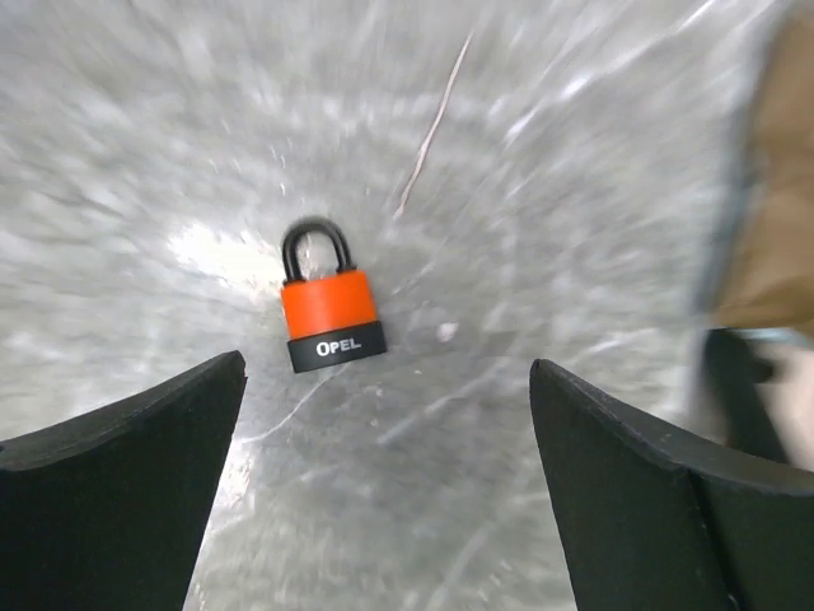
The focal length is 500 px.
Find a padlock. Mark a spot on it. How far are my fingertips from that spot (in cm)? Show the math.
Where the fingertips would meet: pixel (385, 368), depth: about 14.9 cm
Padlock: pixel (335, 327), depth: about 24.3 cm
Ahead = object depth - fingertip depth = 24.3 - 14.9 = 9.4 cm
Right of the fingertips: about -2.8 cm
Down from the fingertips: about -0.8 cm
Distance = sqrt(ahead^2 + right^2 + down^2) = sqrt(9.4^2 + (-2.8)^2 + (-0.8)^2) = 9.8 cm
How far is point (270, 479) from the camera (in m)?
0.253
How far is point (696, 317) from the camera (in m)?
0.293
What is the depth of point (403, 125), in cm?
26.2
